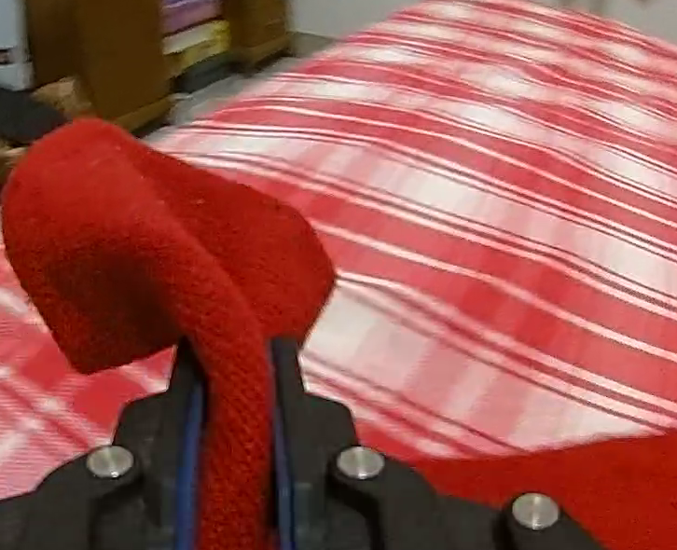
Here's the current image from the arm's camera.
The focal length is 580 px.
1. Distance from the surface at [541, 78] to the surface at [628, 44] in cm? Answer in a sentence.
A string stretched from the surface at [628, 44] to the surface at [541, 78] would measure 35.4 cm.
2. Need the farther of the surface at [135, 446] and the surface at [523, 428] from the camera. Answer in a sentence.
Comparing the surface at [135, 446] with the surface at [523, 428], the object at greater depth is the surface at [523, 428].
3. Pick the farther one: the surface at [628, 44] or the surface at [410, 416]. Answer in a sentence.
Comparing the surface at [628, 44] with the surface at [410, 416], the object at greater depth is the surface at [628, 44].
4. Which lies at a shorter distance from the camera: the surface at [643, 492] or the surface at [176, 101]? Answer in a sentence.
Comparing the surface at [643, 492] with the surface at [176, 101], the nearer to the camera is the surface at [643, 492].
